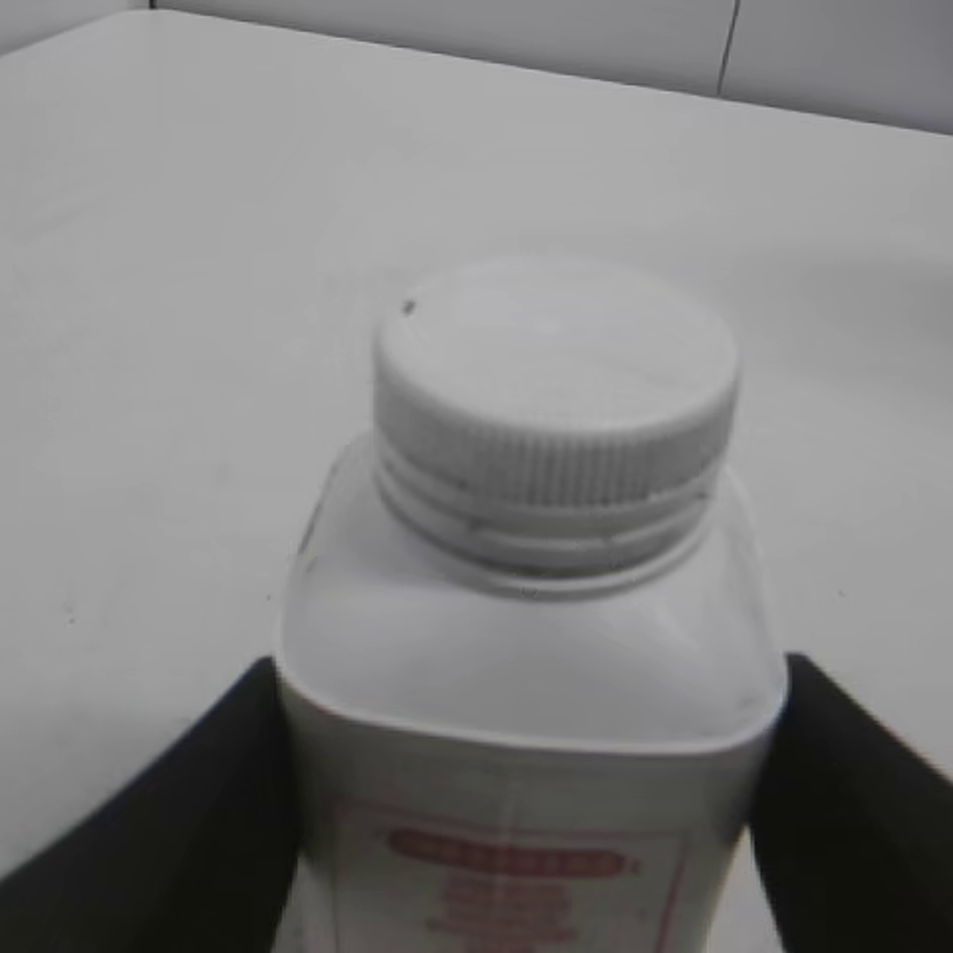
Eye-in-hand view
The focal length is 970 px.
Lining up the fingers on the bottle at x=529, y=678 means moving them 0.1 cm left and 1.9 cm up.
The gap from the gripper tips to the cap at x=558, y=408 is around 4.6 cm.
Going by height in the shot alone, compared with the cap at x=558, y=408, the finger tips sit lower.
